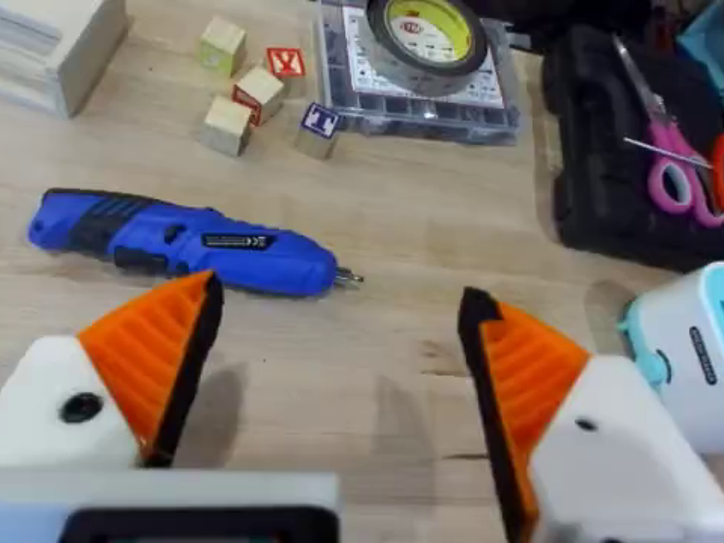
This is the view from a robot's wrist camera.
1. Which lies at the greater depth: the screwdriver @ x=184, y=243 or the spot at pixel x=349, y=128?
spot at pixel x=349, y=128
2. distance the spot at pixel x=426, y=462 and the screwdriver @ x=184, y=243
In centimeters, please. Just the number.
22.7
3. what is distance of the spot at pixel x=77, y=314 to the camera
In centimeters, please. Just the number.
35.6
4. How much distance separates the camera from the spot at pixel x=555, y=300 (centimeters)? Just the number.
48.8
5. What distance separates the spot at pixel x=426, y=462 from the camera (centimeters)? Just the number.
39.6
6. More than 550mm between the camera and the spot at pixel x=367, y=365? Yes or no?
No
